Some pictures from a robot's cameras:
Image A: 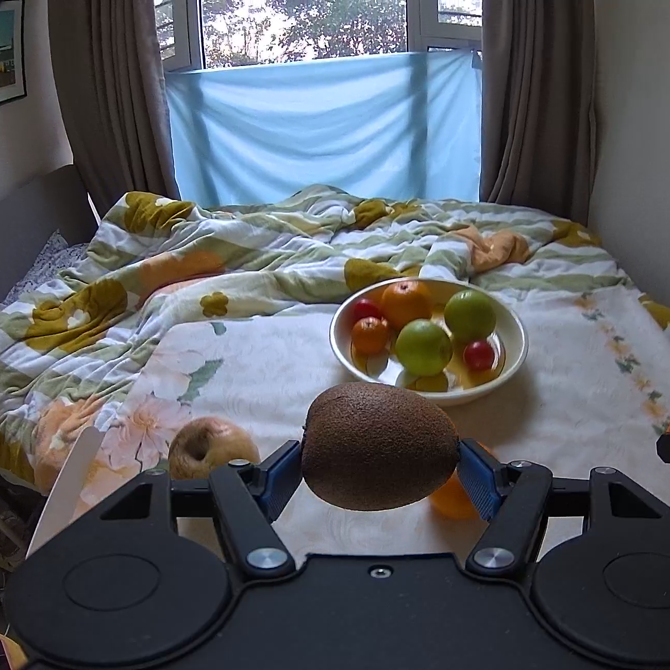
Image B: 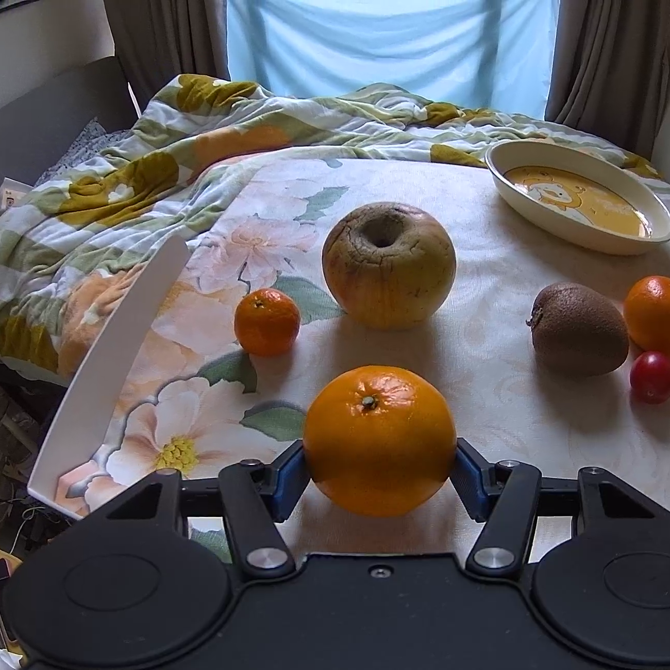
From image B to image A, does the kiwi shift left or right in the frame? left
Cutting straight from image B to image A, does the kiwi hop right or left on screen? left
